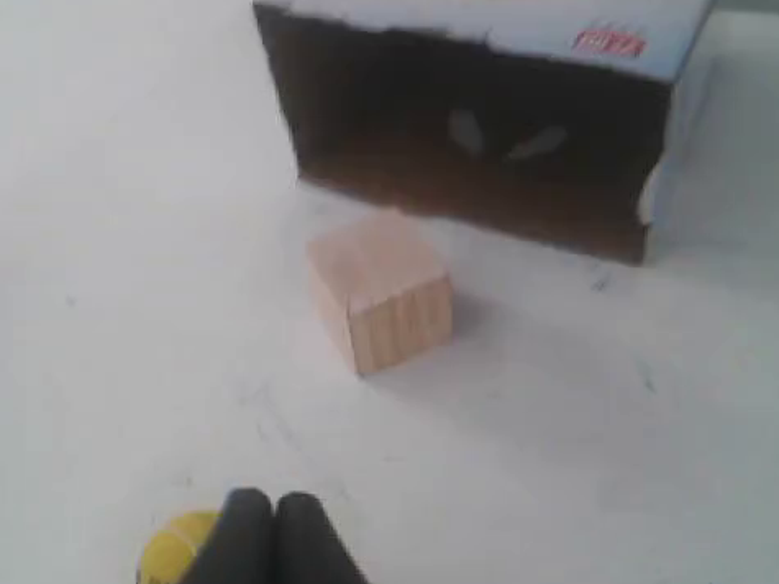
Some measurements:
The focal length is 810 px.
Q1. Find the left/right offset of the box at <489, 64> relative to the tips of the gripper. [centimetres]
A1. 11.7 cm right.

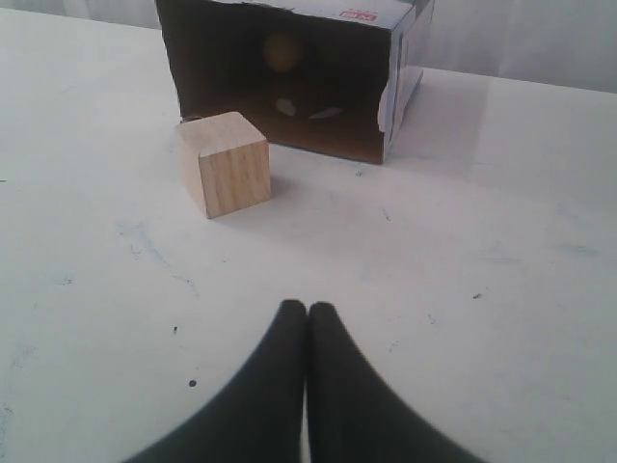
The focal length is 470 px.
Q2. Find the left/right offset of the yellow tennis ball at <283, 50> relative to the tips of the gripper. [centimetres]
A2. 1.7 cm left.

